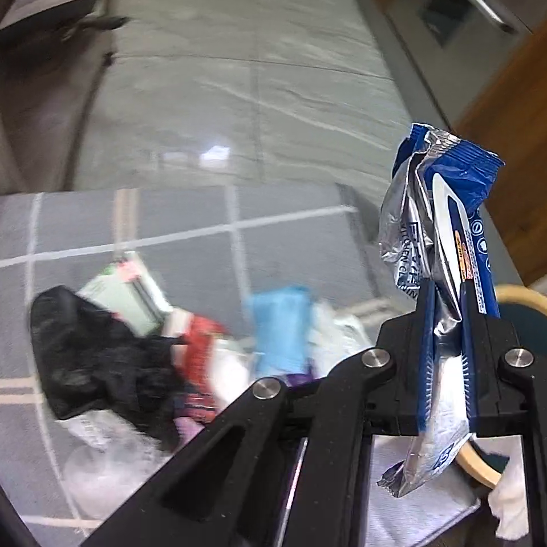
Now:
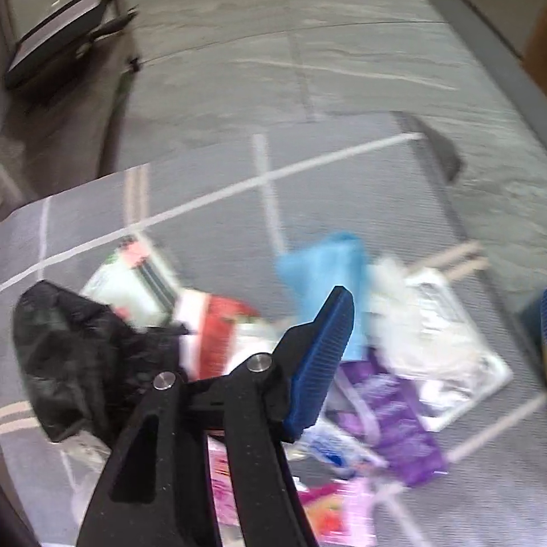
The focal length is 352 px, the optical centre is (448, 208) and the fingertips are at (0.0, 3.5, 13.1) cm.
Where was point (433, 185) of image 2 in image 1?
[360, 251]
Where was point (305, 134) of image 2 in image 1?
[268, 194]
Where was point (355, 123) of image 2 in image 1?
[307, 191]
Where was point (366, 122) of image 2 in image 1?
[316, 191]
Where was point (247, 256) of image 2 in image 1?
[218, 287]
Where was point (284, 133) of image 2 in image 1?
[250, 188]
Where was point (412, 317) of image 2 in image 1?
[336, 348]
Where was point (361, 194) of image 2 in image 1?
[307, 252]
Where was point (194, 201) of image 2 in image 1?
[177, 234]
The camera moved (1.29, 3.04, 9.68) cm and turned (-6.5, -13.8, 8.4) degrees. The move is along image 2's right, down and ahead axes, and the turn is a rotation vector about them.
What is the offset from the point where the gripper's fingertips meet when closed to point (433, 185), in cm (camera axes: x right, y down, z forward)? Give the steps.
In image 1: (360, 251)
Lens distortion: too large to triangulate
Estimated depth ≈ 29.1 cm
Right of the camera = (x - centre x) * depth / focal length = (433 - 448) * 29.1 / 352 = -1.2 cm
Down from the camera = (y - centre y) * depth / focal length = (185 - 208) * 29.1 / 352 = -1.9 cm
Offset = (right, down, depth) - fingertips = (-1.2, -1.9, 29.1) - (0.0, 3.5, 13.1) = (-1.2, -5.4, 16.0) cm
Between the fingers? no
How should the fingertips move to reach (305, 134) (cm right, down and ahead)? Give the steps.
In image 1: (268, 194)
Lens distortion: too large to triangulate
Estimated depth ≈ 28.6 cm
Right of the camera ≈ -12.5 cm
Down from the camera ≈ -6.5 cm
Offset = (right, down, depth) - fingertips = (-12.5, -6.5, 28.6) - (0.0, 3.5, 13.1) = (-12.5, -10.0, 15.5) cm
Between the fingers? no
